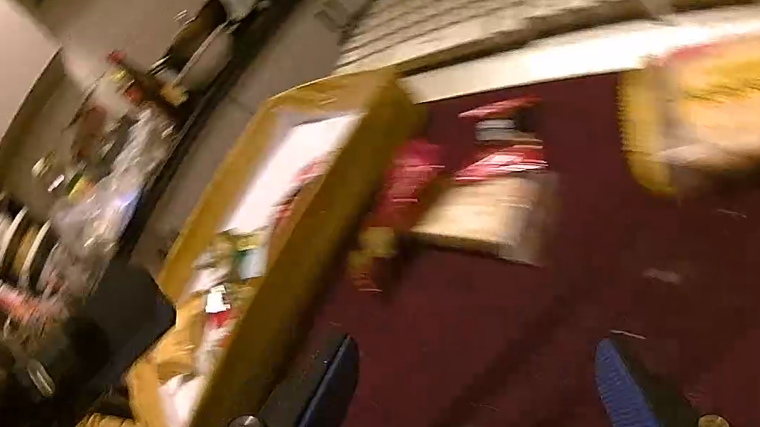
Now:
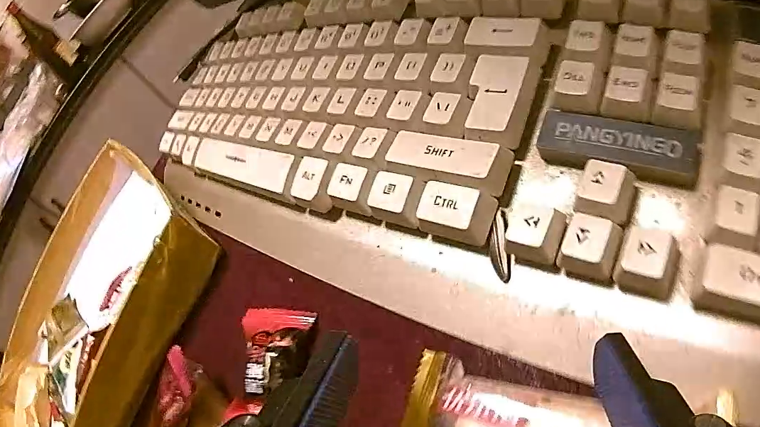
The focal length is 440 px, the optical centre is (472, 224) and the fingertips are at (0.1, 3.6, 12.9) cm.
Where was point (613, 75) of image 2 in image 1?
out of view
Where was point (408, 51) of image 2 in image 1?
out of view
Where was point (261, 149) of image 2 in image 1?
[454, 25]
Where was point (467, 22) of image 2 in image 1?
out of view
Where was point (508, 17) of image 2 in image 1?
out of view
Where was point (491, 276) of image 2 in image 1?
[661, 23]
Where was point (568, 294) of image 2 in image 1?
[707, 14]
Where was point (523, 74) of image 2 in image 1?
out of view
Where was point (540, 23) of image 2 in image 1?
out of view
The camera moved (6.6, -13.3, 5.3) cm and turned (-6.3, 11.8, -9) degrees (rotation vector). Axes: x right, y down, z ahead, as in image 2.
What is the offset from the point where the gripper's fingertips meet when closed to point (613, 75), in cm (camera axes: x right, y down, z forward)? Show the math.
Match in image 1: out of view, so can't triangulate
Depth ≈ 14.2 cm
Right of the camera ≈ 4.9 cm
Down from the camera ≈ -5.2 cm
Offset = (right, down, depth) - fingertips = (4.9, -5.2, 14.2) - (0.1, 3.6, 12.9) = (4.8, -8.8, 1.3) cm
Between the fingers? no
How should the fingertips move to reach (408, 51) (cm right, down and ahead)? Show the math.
Match in image 1: out of view, so can't triangulate
Depth ≈ 18.5 cm
Right of the camera ≈ -2.9 cm
Down from the camera ≈ -7.8 cm
Offset = (right, down, depth) - fingertips = (-2.9, -7.8, 18.5) - (0.1, 3.6, 12.9) = (-3.0, -11.4, 5.6) cm
Between the fingers? no
